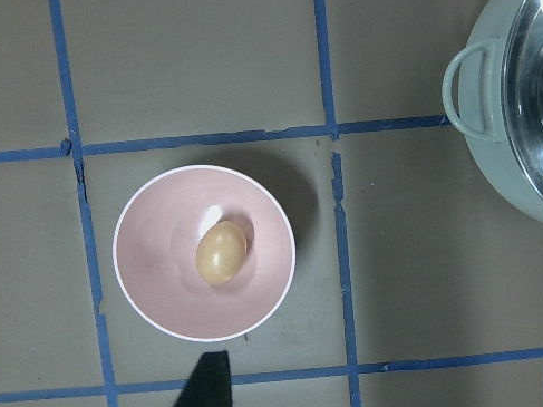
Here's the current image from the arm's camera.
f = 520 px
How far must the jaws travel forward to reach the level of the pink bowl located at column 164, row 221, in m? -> about 0.312m
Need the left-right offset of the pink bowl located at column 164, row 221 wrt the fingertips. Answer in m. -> 0.179m left
